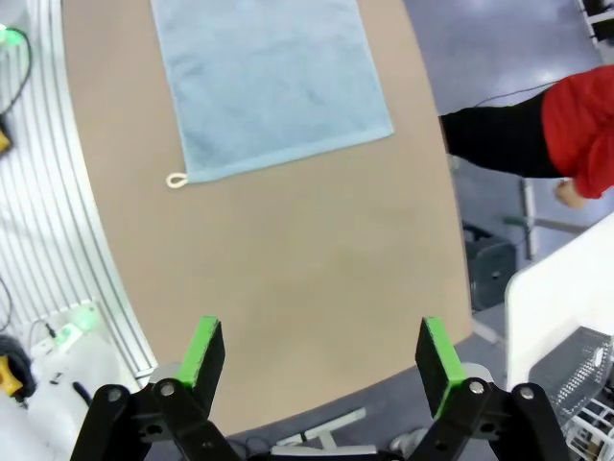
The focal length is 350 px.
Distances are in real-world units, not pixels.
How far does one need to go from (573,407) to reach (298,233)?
0.935m

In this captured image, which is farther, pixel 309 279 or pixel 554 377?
pixel 554 377

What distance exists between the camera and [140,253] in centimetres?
48.6

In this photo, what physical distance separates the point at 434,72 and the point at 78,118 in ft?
5.252

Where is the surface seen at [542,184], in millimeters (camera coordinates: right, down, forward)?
(1457, -341, 1806)

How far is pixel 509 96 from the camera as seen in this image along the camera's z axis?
1656 millimetres

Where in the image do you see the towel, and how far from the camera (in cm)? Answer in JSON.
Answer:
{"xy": [268, 82], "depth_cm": 49.5}

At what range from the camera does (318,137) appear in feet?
1.735

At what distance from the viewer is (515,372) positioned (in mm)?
766

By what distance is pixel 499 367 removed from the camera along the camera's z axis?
6.427ft

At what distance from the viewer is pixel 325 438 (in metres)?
1.576

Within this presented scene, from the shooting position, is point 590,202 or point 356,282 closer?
point 356,282

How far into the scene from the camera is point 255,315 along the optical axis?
548mm

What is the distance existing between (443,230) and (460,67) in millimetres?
1395

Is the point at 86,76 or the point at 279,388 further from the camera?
the point at 279,388

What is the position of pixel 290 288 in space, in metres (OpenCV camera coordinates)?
(-0.030, 0.079, 0.556)

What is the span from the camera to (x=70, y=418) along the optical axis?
0.385 meters

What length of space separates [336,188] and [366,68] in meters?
0.213
